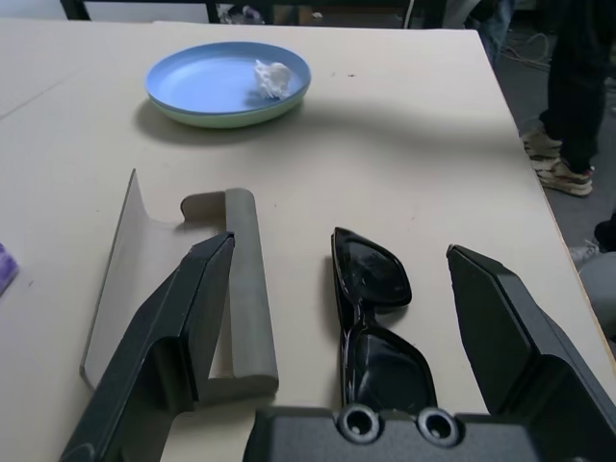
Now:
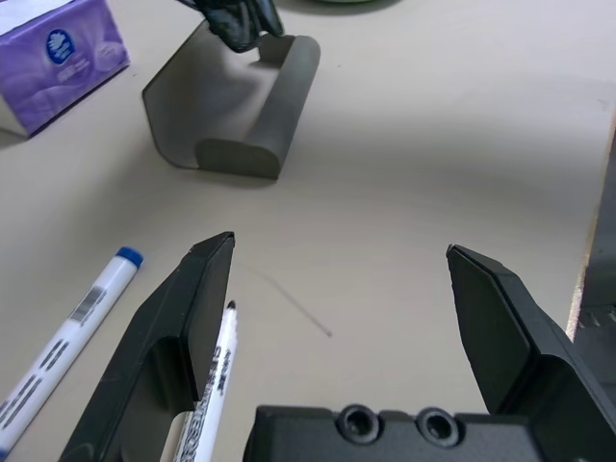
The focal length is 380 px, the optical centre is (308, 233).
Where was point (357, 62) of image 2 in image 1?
[292, 194]
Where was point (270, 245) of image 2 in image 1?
out of view
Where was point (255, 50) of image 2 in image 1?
[175, 208]
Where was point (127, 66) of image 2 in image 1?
[16, 274]
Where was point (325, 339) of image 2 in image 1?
out of view
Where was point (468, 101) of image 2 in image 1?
[420, 214]
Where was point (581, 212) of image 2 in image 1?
[584, 318]
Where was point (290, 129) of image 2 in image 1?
[269, 322]
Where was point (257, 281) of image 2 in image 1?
out of view
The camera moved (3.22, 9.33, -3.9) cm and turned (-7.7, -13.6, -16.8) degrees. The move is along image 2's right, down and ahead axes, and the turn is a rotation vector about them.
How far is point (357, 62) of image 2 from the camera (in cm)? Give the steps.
In image 1: (292, 194)
Lens distortion: small
With the camera's turn undone = (292, 194) rotated by (7.7, 13.6, 16.8) degrees = (403, 151)
Shift in y = 151 - 62 = 89 px
Pixels from centre = 151 - 233 = -82 px
Depth = (focal length × move down - pixels from centre × move ahead) / shift = (380 × 9.33 - (-82) × (-3.9)) / 89 = (3545.4 - 319.8) / 89 = 3225.6 / 89 = 36.2 cm
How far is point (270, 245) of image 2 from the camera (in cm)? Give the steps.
In image 1: out of view, so can't triangulate
Estimated depth ≈ 22.1 cm
